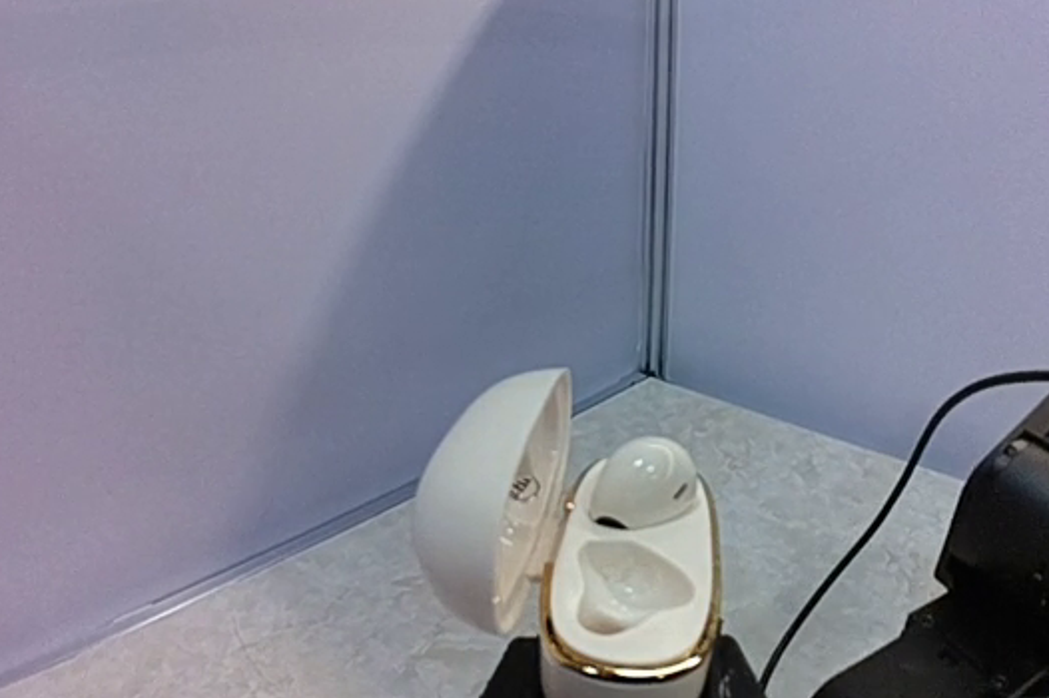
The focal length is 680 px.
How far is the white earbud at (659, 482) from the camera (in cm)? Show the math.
Actual span ≈ 1.5 cm
Edge pixels: (597, 482), (697, 482)
Span in the image = 697 - 597 = 100 px
Depth = focal length × actual span / span in the image = 680 × 1.5 / 100 = 10.2 cm
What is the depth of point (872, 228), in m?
0.805
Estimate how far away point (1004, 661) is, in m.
0.184
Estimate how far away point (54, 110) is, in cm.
37.6
